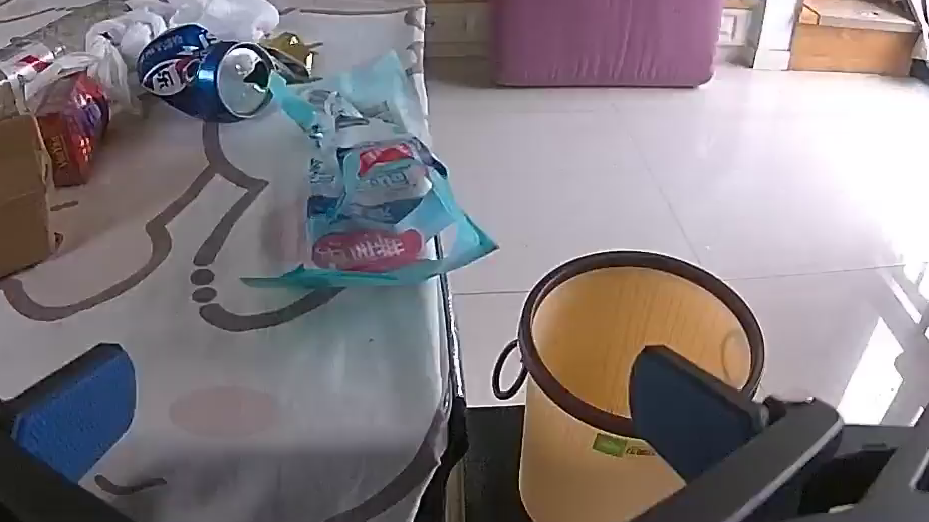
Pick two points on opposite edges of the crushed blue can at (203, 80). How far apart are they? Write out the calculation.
Actual size ≈ 5.9 cm
Endpoints: (191, 116), (218, 40)
Apparent size = √((218 − 191)² + (116 − 40)²) = 81 px
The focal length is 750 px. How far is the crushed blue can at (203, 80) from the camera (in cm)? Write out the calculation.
Distance from the camera = focal length × actual size ÷ apparent size = 750 × 5.9 ÷ 81 = 54.6 cm
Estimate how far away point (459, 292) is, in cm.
148.3
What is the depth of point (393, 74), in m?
0.518
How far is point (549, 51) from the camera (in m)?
2.181
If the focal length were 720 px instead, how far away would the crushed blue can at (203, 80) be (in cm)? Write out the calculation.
Distance from the camera = focal length × actual size ÷ apparent size = 720 × 5.9 ÷ 81 = 52.4 cm
